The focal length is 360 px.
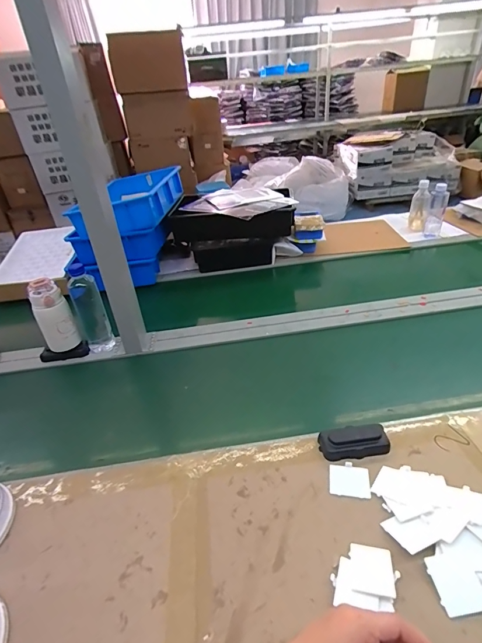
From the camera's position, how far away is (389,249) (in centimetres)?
128.8

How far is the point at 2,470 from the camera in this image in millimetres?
641

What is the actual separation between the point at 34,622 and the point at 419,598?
44.4 centimetres

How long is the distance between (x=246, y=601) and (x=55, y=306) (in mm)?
643

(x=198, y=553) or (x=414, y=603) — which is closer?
(x=414, y=603)

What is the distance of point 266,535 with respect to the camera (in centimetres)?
47.4

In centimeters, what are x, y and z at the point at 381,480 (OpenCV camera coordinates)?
(20.5, 23.2, 52.1)

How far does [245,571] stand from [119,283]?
615 millimetres

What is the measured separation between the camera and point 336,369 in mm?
796

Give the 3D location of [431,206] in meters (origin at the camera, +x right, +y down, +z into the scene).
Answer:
(0.686, -0.415, 1.285)

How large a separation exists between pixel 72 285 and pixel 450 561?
793mm

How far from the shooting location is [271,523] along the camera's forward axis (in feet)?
1.60

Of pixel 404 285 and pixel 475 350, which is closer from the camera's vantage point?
pixel 475 350

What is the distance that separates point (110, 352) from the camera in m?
0.85

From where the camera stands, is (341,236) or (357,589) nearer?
(357,589)

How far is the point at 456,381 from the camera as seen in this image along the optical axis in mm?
752

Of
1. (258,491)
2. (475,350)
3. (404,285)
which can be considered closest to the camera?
(258,491)

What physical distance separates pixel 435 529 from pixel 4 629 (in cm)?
51.8

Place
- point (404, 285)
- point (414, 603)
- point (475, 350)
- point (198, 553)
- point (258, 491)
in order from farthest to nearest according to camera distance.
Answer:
point (404, 285) → point (475, 350) → point (258, 491) → point (198, 553) → point (414, 603)

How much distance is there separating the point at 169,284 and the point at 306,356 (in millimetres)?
560

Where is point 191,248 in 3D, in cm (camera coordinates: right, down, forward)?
(-18.3, -27.1, 132.1)

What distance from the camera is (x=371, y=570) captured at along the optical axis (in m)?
0.42

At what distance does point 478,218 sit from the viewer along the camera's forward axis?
4.408 feet
